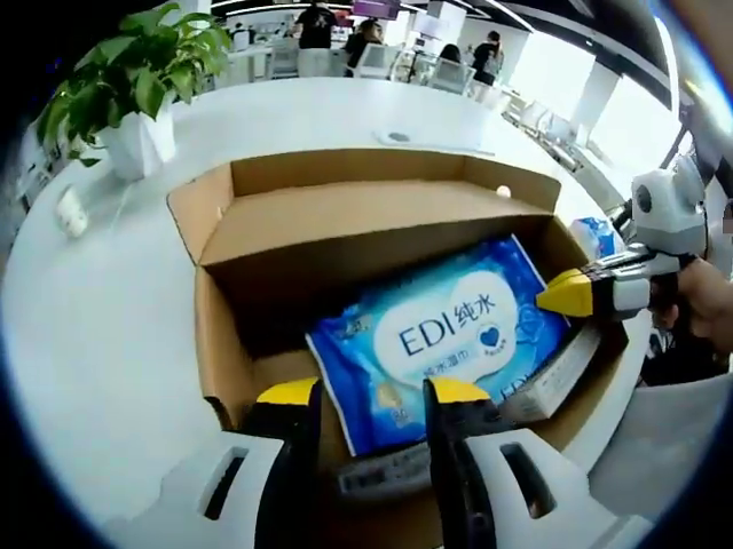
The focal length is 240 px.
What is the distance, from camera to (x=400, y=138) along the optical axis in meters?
0.39

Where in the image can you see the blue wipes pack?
(440, 337)

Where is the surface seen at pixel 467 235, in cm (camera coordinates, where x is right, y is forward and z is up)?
(6.7, 16.5, 2.8)

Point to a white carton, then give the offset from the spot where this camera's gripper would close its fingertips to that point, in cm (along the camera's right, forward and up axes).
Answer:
(550, 383), offset (12.0, -0.6, -2.3)

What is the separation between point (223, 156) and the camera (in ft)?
0.96

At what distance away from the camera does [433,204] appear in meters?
0.18

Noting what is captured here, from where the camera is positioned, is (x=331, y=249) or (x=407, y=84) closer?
(x=331, y=249)

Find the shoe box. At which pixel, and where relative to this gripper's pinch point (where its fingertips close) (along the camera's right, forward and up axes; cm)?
(378, 217), offset (0.5, 2.1, 8.4)

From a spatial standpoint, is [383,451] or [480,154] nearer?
[383,451]

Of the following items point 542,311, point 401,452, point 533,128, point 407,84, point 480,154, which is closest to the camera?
point 401,452

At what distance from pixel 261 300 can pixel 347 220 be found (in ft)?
0.23

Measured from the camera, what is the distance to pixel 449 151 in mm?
405

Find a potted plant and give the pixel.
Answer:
[139, 85]

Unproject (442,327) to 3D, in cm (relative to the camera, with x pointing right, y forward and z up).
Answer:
(4.6, 15.5, -3.6)

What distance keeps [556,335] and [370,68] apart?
270.1 centimetres

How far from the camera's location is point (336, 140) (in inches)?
13.88

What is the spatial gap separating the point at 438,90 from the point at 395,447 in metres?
1.14

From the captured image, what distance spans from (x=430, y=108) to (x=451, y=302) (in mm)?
657

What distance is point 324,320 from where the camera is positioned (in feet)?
0.52

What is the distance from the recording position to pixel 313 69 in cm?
182.0

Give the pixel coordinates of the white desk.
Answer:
(103,343)

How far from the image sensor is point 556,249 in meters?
0.19
